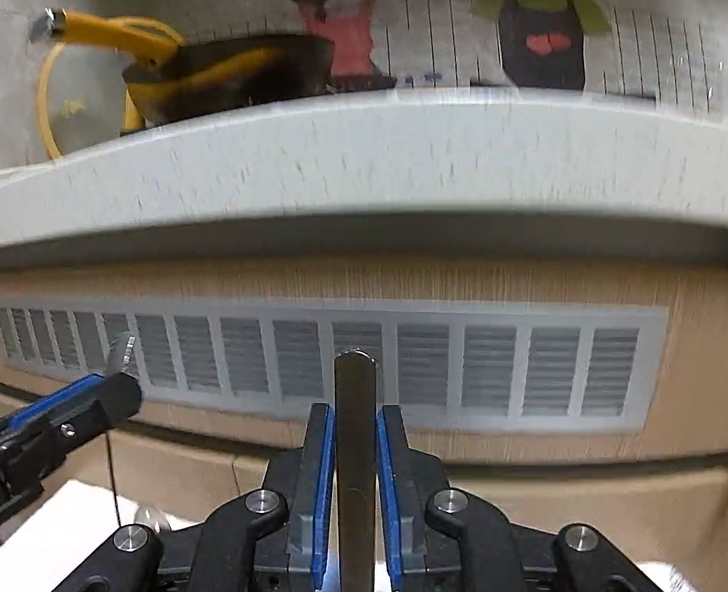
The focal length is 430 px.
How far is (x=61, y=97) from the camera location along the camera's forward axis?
527 millimetres

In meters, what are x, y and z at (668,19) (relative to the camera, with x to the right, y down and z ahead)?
(0.593, -0.539, 0.544)

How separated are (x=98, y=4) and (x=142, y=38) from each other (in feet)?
1.73

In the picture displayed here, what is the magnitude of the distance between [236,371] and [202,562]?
0.718 ft

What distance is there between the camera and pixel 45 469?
0.340 ft

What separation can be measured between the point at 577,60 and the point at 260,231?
2.325 ft

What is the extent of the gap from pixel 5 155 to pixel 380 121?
2.169 feet

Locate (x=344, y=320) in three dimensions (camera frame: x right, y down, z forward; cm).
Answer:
(-1.1, 1.4, 24.5)

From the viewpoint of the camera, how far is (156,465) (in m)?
0.33

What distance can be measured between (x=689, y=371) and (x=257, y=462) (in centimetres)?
30.9

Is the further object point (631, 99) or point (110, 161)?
point (631, 99)

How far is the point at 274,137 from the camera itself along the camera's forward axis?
7.87 inches

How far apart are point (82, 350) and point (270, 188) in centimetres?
23.6

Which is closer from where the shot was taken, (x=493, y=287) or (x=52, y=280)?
(x=493, y=287)

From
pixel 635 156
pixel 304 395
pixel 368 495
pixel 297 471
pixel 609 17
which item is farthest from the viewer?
pixel 609 17

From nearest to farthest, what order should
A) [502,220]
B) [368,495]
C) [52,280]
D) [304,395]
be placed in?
1. [368,495]
2. [502,220]
3. [304,395]
4. [52,280]

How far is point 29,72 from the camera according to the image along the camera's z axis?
0.49m

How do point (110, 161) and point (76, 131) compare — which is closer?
point (110, 161)

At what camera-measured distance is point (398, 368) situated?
247 mm

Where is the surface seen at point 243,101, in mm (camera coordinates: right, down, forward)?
(-144, -236, 469)

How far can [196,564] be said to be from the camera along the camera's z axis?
2.36 inches

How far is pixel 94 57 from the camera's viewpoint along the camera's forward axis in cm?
54.9

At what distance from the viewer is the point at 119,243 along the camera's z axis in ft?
0.88
